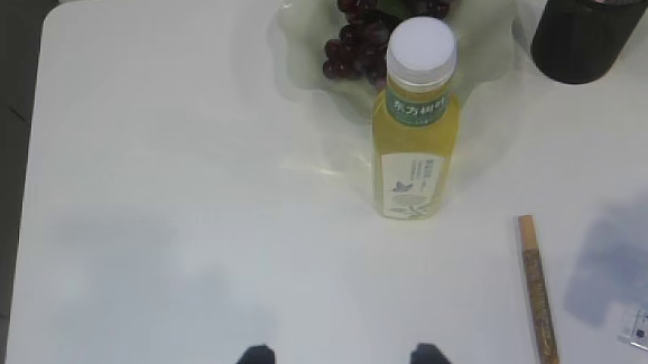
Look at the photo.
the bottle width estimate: 6 cm
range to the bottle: 36 cm
